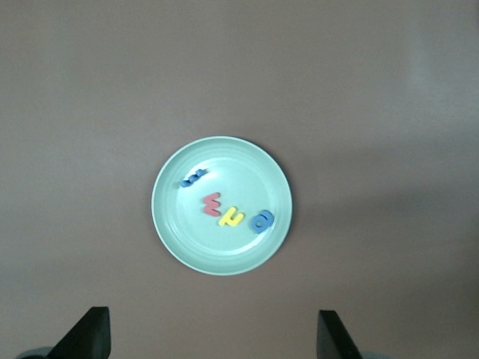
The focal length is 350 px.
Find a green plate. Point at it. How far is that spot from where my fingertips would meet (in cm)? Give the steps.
Where the fingertips would meet: pixel (214, 327), depth ≈ 16.4 cm
Green plate: pixel (217, 250), depth ≈ 52.7 cm
Ahead = object depth - fingertip depth = 52.7 - 16.4 = 36.3 cm
Right of the fingertips ≈ -1.9 cm
Down from the fingertips ≈ 2.1 cm
Total distance = √(ahead² + right² + down²) = √(36.3² + (-1.9)² + 2.1²) = 36.4 cm
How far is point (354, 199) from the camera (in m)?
0.515
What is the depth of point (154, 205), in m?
0.508
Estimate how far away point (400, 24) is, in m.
0.485
